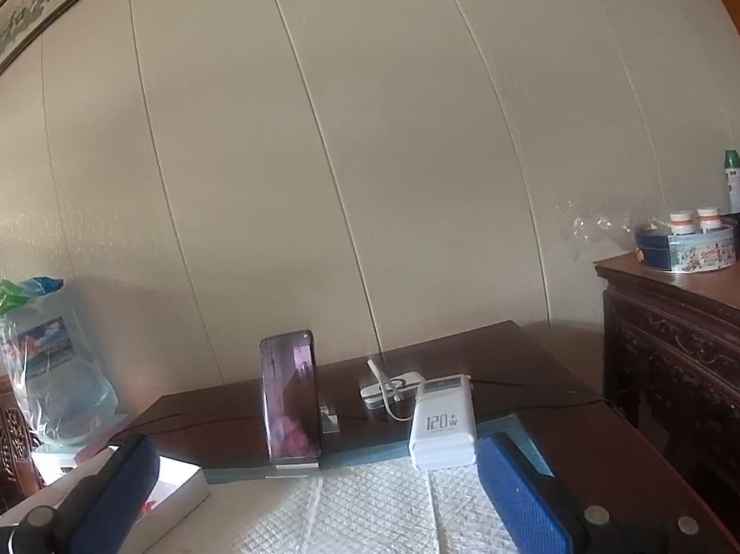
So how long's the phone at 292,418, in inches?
6.1 in
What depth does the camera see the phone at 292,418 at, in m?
0.444 m
